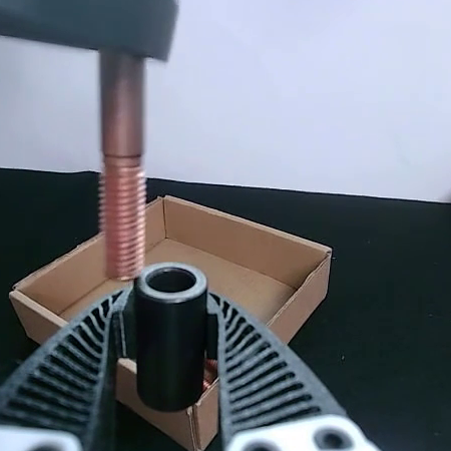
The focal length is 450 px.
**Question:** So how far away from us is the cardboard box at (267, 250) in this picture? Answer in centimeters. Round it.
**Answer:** 39 cm

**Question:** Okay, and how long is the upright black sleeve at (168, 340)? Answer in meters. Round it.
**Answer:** 0.04 m

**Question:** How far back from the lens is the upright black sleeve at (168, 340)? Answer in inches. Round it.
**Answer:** 5 in

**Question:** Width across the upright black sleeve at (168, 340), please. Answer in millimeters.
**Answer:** 19 mm

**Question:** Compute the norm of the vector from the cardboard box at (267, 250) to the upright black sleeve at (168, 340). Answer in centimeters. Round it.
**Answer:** 28 cm

